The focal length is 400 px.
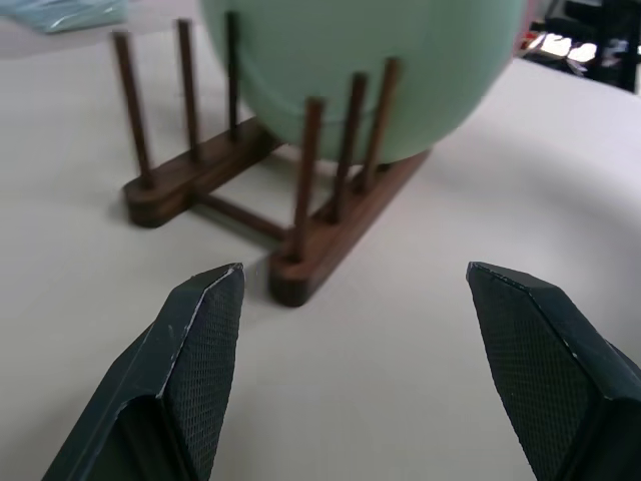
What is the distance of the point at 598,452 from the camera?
6.0 centimetres

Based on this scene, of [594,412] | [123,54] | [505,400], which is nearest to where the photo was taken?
[594,412]

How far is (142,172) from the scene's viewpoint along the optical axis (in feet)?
0.690

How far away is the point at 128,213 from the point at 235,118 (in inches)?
3.75

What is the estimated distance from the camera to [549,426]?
0.225 ft

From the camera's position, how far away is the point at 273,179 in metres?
0.277

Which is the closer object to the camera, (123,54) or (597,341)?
(597,341)

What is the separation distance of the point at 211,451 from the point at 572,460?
62mm

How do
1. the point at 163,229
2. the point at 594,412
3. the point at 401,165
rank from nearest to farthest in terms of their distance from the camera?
1. the point at 594,412
2. the point at 163,229
3. the point at 401,165

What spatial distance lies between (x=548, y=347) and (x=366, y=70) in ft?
0.586

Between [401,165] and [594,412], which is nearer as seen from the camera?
[594,412]

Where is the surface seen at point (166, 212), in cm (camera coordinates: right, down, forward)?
(-8.8, -1.7, 22.4)

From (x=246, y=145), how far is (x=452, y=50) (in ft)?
0.480

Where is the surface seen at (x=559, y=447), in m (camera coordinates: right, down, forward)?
(0.040, 0.035, 0.066)

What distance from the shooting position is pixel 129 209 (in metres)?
0.215

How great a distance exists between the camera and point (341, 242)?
0.214 m

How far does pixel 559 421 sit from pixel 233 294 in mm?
70

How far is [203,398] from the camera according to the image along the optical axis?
71mm

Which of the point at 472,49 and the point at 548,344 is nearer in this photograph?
the point at 548,344

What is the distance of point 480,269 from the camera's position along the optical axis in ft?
0.323

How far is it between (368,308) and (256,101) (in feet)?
0.496

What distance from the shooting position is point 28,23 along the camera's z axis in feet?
1.441

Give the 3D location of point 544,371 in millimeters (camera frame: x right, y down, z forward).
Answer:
(40, 23, 69)
